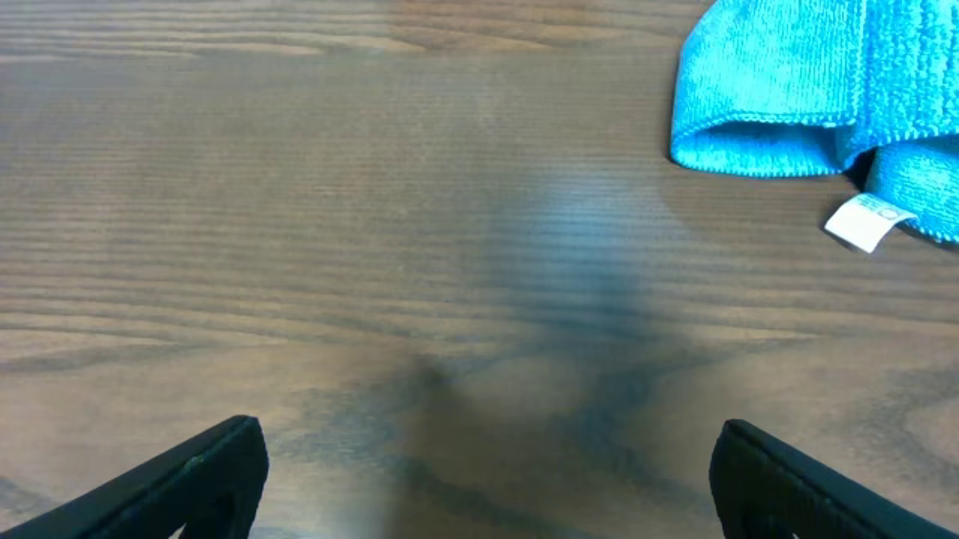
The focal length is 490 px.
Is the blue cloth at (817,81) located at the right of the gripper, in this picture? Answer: yes
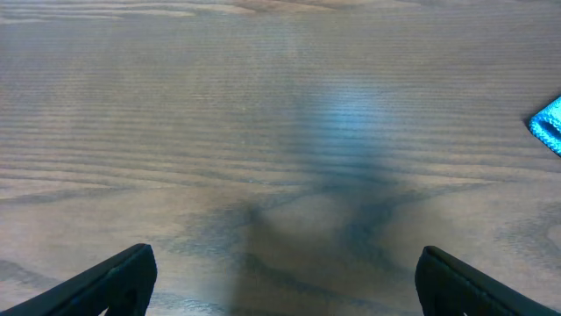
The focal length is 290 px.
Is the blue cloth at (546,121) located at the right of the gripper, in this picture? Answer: yes
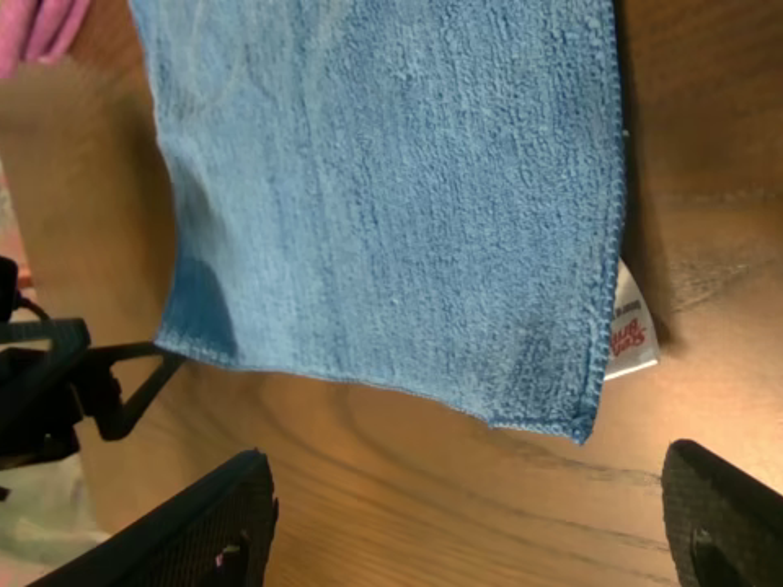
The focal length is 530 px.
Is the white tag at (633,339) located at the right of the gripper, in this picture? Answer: yes
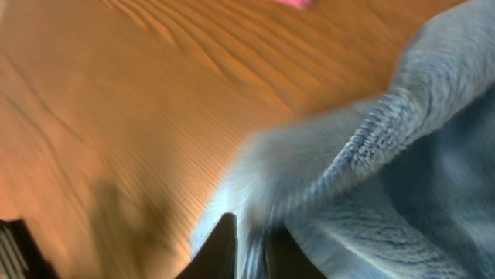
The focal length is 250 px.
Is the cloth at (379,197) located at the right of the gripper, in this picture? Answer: yes
